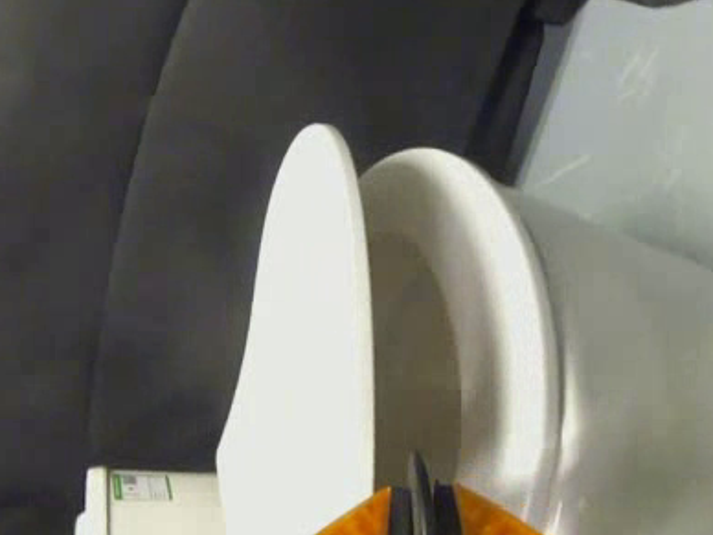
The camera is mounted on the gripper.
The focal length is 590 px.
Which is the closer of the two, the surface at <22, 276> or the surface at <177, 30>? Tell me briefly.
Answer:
the surface at <177, 30>
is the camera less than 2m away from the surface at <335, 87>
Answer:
Yes.
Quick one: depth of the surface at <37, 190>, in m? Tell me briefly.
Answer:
Somewhere near 0.678m.
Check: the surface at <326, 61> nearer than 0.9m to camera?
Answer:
Yes.
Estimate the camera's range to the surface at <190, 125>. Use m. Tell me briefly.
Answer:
Somewhere near 0.678m.
